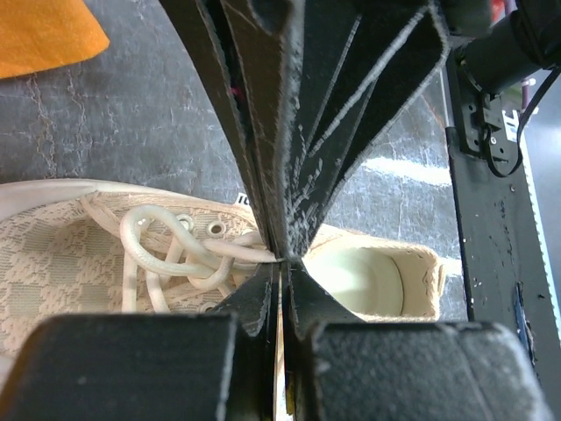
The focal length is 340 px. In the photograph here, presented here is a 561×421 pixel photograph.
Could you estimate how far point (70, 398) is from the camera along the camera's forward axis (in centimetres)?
2.9

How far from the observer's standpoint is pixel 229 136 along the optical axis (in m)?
0.092

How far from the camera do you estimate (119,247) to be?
0.524 ft

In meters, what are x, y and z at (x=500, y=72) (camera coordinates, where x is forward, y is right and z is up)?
(0.338, 0.213, 0.138)

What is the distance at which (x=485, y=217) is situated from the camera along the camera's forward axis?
1.095 ft

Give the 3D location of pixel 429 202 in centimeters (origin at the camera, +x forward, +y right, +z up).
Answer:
(30.8, 12.9, 0.8)

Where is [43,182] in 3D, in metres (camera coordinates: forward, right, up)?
(0.145, -0.103, 0.012)

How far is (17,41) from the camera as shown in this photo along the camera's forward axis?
0.161 meters

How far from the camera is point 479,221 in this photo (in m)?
0.329

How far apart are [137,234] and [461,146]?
32.3 cm

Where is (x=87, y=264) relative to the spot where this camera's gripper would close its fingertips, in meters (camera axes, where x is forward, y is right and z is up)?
(0.002, -0.087, -0.005)

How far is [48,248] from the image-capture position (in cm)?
14.2

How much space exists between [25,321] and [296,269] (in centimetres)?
10.6

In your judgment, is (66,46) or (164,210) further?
(66,46)

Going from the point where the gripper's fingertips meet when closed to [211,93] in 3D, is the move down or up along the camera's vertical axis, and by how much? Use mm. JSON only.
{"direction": "up", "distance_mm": 48}

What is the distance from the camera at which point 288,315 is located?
8.0 cm

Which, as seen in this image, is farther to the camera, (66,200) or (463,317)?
(463,317)

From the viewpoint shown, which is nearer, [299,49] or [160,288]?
[299,49]

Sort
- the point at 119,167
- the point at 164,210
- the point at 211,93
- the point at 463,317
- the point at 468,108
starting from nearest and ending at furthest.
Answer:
the point at 211,93, the point at 164,210, the point at 119,167, the point at 463,317, the point at 468,108

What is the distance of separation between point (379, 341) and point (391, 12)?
80 mm

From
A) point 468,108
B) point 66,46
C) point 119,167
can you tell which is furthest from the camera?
point 468,108

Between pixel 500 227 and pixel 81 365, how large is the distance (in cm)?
38.6

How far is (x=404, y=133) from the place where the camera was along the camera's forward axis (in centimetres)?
31.7

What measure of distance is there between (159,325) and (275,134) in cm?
5.3

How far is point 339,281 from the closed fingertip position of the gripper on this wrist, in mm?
62

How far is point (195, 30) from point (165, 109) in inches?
6.36

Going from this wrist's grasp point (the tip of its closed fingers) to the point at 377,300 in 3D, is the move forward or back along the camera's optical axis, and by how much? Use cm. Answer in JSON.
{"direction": "forward", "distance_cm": 5.6}
